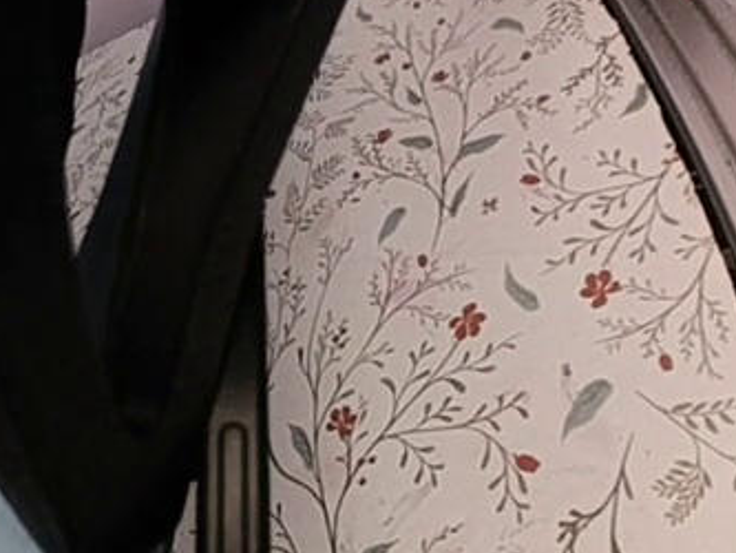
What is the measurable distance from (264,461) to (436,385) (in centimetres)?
26.2

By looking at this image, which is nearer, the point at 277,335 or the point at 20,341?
the point at 20,341

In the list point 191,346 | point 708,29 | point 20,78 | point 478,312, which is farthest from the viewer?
point 708,29

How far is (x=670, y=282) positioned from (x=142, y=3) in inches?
25.10

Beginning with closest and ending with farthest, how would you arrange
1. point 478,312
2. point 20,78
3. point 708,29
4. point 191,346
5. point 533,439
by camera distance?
point 20,78 → point 191,346 → point 533,439 → point 478,312 → point 708,29

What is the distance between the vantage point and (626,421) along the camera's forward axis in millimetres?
286

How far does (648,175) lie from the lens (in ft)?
1.158

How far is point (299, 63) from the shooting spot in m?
0.074

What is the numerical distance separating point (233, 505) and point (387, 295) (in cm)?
30.5

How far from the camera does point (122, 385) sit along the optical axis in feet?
0.230

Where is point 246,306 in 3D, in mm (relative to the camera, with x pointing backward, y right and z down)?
(-88, -14, 4)

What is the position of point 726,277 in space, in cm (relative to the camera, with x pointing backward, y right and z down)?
(-30.3, 15.5, 0.0)

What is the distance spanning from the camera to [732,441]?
0.860 ft

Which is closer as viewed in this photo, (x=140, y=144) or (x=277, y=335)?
(x=140, y=144)

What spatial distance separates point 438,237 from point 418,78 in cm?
13.8

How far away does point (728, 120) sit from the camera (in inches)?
13.75

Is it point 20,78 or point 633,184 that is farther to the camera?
point 633,184

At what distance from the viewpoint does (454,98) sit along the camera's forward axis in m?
0.448

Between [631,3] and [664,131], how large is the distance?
11.5cm

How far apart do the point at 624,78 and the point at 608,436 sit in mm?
209

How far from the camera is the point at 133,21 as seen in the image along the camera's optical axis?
2.482 feet

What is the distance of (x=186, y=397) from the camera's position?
2.84 inches

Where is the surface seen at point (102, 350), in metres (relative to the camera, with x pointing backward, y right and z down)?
(-0.070, -0.026, 0.007)
